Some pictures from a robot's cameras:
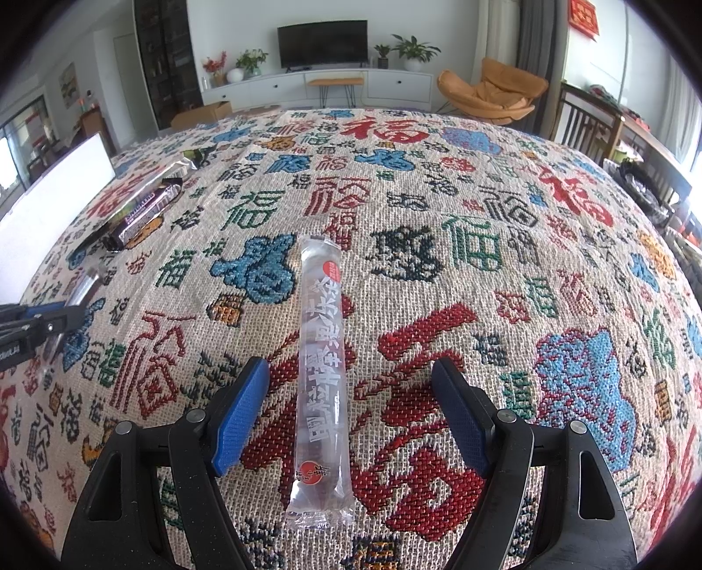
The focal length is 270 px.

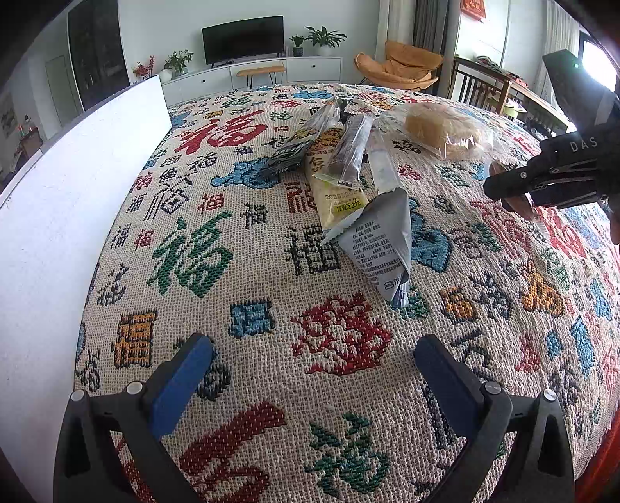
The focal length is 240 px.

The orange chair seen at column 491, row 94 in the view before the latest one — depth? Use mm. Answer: 1394
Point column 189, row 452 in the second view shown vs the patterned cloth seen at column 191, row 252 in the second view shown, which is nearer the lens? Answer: point column 189, row 452 in the second view shown
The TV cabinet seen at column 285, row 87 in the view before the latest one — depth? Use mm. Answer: 2030
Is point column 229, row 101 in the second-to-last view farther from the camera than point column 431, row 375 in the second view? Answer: yep
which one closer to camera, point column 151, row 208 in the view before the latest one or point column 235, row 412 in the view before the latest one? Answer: point column 235, row 412 in the view before the latest one
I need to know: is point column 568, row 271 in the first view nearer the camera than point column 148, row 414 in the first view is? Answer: nope
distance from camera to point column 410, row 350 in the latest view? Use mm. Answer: 106
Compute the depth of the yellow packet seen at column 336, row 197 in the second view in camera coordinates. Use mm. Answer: 157
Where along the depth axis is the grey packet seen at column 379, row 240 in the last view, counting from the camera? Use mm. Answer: 114
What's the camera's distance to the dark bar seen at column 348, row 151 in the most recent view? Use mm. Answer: 164
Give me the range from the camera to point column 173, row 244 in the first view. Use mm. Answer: 181
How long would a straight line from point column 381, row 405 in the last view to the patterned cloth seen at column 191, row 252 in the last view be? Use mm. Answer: 142
